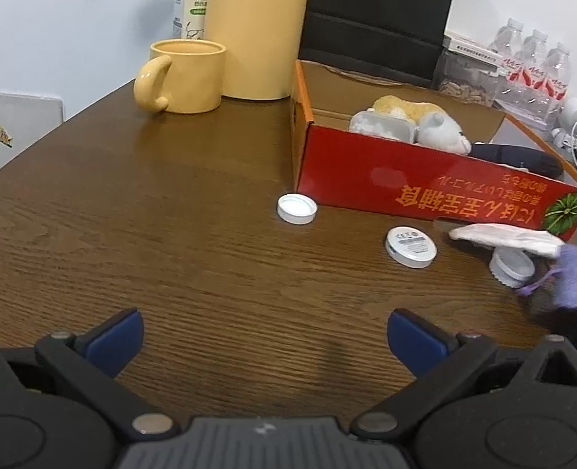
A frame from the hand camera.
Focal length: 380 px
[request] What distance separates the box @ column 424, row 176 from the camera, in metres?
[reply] Looks like 0.297 metres.
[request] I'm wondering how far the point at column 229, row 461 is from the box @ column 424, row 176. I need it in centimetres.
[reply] The distance is about 28.5 centimetres.
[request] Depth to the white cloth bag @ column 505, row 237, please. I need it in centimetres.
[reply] It's roughly 27.1 centimetres from the lens.
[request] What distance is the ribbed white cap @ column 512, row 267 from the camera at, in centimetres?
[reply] About 26.5 centimetres from the camera.
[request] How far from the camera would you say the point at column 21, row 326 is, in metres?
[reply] Close to 0.172 metres.
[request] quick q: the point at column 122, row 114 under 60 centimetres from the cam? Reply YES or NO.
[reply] YES
